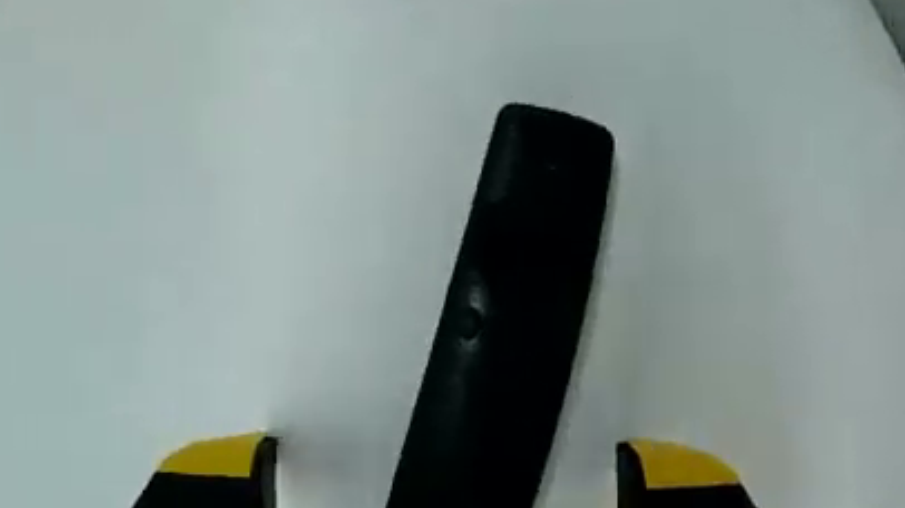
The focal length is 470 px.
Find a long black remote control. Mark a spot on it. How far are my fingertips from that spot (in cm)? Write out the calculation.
Where the fingertips would meet: pixel (444, 392), depth ≈ 12.4 cm
Long black remote control: pixel (513, 308), depth ≈ 11.7 cm
Forward = object depth - fingertip depth = 11.7 - 12.4 = -0.7 cm
Right of the fingertips ≈ 1.8 cm
Down from the fingertips ≈ -2.6 cm
Straight-line distance = sqrt(forward^2 + right^2 + down^2) = sqrt((-0.7)^2 + 1.8^2 + (-2.6)^2) = 3.2 cm
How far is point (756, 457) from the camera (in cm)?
11.5
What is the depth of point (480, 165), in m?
0.144
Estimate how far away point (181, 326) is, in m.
0.127
